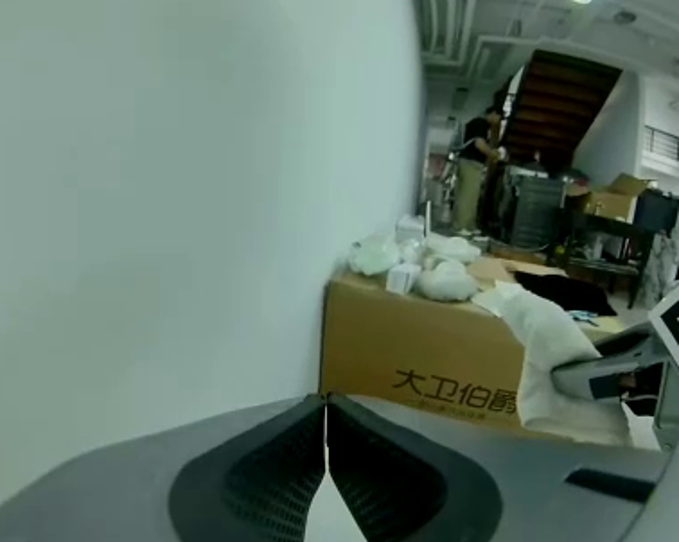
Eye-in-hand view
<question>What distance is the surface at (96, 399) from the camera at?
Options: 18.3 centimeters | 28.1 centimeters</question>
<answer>18.3 centimeters</answer>
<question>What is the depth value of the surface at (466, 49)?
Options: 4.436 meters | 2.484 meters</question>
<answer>2.484 meters</answer>
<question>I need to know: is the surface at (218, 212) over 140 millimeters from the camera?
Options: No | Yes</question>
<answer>Yes</answer>
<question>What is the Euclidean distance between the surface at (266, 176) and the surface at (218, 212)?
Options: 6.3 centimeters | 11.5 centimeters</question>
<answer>11.5 centimeters</answer>
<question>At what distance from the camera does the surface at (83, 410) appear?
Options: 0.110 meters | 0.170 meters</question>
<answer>0.170 meters</answer>
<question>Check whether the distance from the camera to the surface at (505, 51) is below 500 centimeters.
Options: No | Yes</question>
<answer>Yes</answer>
